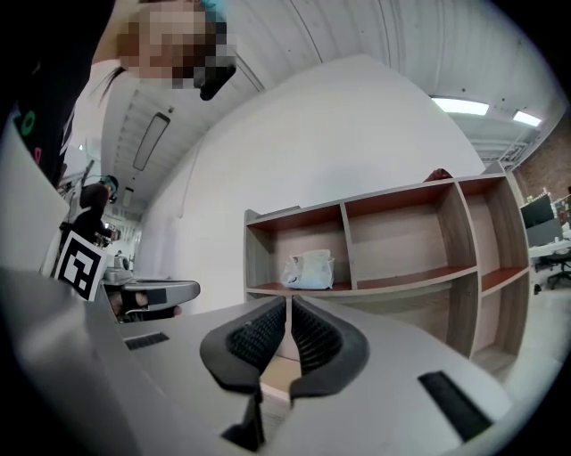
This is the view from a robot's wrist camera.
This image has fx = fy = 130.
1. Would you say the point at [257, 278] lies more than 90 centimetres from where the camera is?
No.
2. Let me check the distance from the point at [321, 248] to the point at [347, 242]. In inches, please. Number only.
6.2
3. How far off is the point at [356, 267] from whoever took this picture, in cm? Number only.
38.3
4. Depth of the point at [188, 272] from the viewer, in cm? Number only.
82.8
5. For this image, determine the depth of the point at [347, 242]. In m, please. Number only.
0.295
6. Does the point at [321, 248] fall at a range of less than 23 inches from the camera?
Yes.
